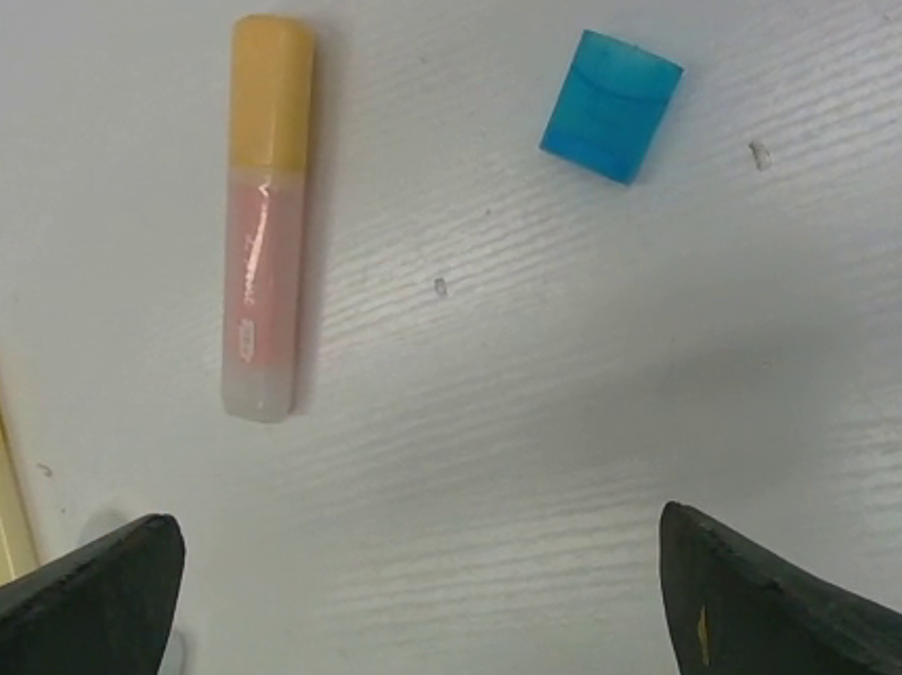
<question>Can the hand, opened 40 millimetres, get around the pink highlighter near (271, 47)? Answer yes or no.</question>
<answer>yes</answer>
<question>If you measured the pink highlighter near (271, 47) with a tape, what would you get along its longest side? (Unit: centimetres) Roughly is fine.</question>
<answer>It comes to about 12 centimetres.</answer>
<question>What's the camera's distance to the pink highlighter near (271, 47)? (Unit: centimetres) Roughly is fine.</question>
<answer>About 23 centimetres from the camera.</answer>
